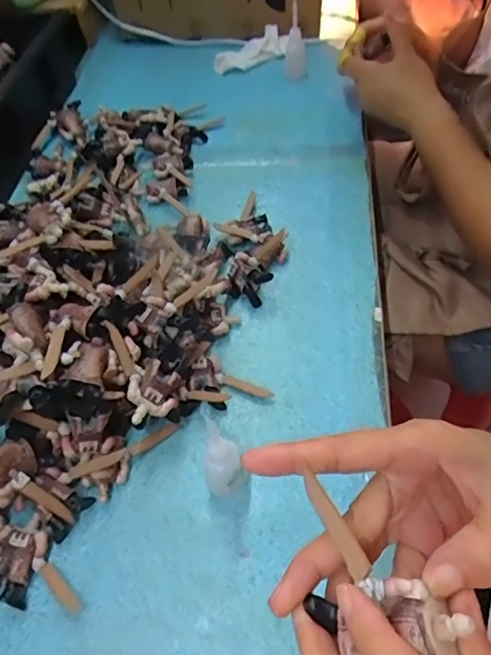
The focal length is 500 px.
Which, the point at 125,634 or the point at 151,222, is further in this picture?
the point at 151,222

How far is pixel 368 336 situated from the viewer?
0.444 m

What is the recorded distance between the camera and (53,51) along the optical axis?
65.4 cm

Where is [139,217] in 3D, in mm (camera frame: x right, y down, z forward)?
(-110, -114, 521)

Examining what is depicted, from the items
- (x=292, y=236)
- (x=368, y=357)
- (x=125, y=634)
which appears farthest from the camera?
(x=292, y=236)

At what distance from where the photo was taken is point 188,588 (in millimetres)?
336

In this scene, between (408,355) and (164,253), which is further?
(408,355)

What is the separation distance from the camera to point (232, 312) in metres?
0.478

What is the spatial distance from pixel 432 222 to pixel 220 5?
436mm

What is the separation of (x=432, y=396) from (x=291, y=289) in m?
0.648

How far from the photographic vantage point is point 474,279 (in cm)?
62.2

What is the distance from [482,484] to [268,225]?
38.4 cm

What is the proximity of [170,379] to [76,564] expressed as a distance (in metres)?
0.143

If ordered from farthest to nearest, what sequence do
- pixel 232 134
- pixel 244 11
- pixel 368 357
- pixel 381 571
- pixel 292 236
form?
pixel 244 11 → pixel 232 134 → pixel 292 236 → pixel 368 357 → pixel 381 571

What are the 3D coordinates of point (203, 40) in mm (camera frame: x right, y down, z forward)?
(-62, -433, 750)

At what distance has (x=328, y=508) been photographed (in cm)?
19.7

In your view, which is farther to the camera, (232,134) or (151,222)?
(232,134)

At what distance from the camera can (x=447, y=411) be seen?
1.021 m

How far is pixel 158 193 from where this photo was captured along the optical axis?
0.556 metres

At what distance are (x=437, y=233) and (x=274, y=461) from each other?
53.6 cm

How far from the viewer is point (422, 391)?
3.277ft

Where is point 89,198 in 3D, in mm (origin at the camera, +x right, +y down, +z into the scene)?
(-156, -129, 504)

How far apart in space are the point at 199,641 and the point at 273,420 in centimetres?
16.1
